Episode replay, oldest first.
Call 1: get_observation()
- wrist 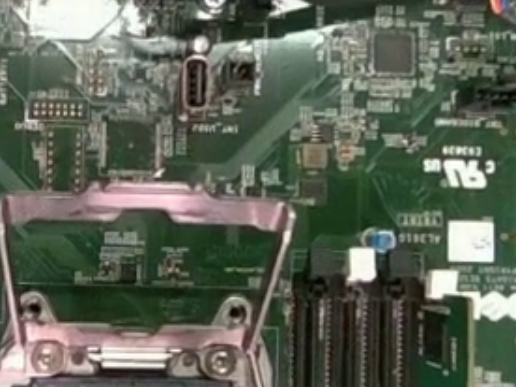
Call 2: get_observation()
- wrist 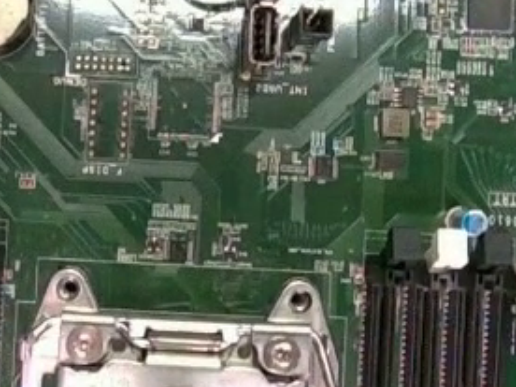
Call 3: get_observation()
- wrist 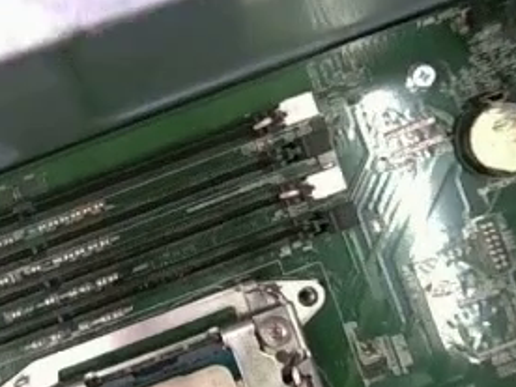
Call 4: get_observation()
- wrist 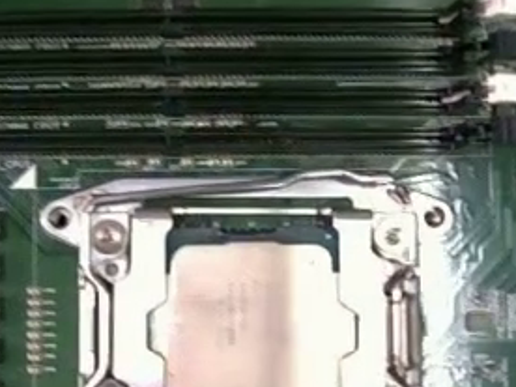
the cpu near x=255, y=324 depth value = 7.1 inches
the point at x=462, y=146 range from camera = 7.7 inches
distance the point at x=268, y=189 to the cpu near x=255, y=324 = 1.3 inches
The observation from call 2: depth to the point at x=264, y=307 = 7.2 inches
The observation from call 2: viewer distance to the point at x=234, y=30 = 7.3 inches
